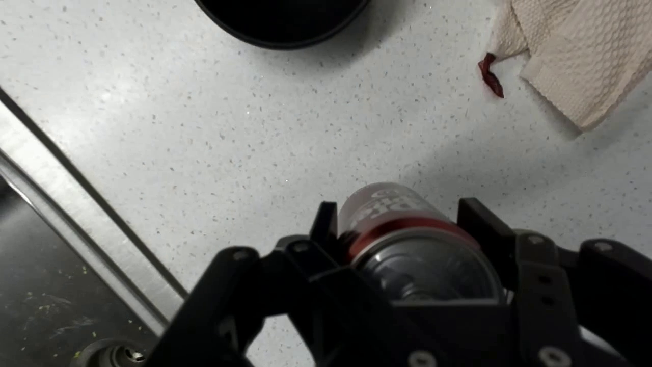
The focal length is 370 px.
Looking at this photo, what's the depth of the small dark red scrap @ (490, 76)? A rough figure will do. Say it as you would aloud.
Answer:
two hundred eighty-seven millimetres
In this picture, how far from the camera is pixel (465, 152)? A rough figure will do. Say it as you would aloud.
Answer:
three hundred four millimetres
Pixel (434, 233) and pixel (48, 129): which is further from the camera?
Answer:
pixel (48, 129)
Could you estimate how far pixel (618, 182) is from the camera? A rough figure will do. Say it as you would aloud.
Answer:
three hundred eighteen millimetres
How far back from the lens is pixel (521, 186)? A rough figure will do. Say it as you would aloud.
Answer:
three hundred thirteen millimetres
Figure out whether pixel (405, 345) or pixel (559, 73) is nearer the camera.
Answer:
pixel (405, 345)
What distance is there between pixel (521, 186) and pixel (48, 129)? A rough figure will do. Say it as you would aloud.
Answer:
three hundred seventy-seven millimetres
